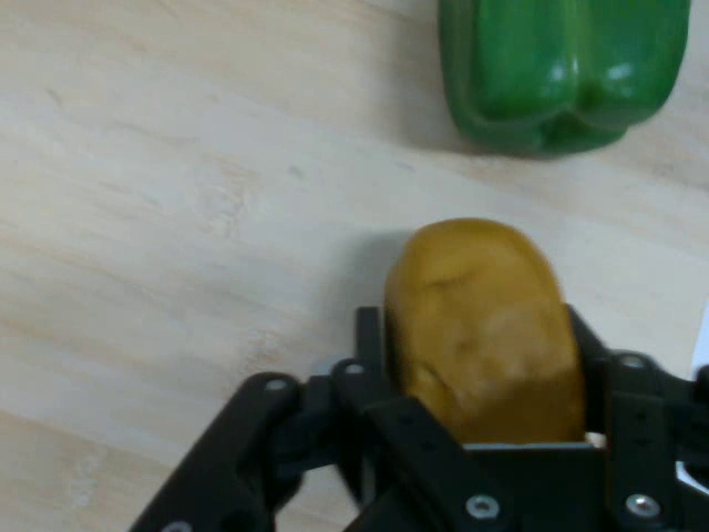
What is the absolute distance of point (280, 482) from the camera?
0.137m

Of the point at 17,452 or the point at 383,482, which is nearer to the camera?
the point at 383,482

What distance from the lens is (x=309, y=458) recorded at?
0.460 ft

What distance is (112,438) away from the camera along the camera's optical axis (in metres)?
0.200

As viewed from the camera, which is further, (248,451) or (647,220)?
(647,220)

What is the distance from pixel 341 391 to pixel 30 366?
0.114 meters

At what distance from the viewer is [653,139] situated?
234 millimetres

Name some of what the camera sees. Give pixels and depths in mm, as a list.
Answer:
- potato [484, 328]: 161 mm
- pepper [565, 67]: 179 mm

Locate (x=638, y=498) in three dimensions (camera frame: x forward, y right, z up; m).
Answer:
(0.095, 0.040, -0.033)

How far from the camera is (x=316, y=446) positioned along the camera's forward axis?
0.460 ft

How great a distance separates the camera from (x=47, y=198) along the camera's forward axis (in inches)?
8.27

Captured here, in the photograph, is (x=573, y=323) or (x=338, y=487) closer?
(x=573, y=323)

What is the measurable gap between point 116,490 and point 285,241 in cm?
8.9

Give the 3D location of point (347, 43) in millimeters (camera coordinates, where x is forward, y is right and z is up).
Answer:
(229, -3, 75)

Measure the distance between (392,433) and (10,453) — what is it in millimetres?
139

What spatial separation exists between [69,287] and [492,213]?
0.447 ft

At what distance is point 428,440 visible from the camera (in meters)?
0.108

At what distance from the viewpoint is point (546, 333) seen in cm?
16.1
